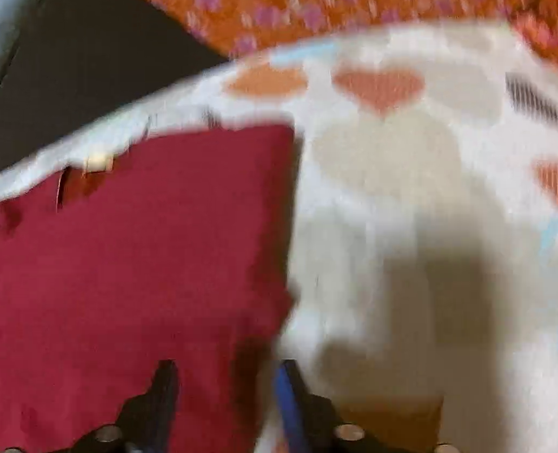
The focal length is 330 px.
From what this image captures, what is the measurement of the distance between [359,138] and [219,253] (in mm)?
141

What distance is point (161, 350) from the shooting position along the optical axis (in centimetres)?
16.7

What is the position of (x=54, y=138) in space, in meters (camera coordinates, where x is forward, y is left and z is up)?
(0.439, 0.352, 0.162)

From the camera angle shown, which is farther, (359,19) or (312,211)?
(359,19)

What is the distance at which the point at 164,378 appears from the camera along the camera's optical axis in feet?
0.310

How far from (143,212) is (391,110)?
0.221 meters

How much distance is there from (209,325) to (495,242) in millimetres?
184

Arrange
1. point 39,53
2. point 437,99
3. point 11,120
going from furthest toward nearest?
point 11,120 → point 39,53 → point 437,99

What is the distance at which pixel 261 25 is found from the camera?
0.370 metres

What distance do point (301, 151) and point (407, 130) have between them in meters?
0.088

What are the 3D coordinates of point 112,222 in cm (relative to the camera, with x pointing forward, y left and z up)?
(24.5, 13.3, 0.7)

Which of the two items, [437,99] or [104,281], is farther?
[437,99]

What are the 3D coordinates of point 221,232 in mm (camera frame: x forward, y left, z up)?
(207, 36, -4)

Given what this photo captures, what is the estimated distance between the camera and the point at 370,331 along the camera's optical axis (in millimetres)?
165

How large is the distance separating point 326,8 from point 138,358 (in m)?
0.426

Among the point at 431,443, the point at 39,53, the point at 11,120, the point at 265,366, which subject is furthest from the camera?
the point at 11,120

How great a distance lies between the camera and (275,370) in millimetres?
161

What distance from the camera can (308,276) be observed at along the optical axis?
0.626ft

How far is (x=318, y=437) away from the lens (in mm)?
72

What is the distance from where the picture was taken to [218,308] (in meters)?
0.175

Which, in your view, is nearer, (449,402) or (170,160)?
(449,402)

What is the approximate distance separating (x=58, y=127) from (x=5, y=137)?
0.127 metres

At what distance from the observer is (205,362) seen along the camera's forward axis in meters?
0.159
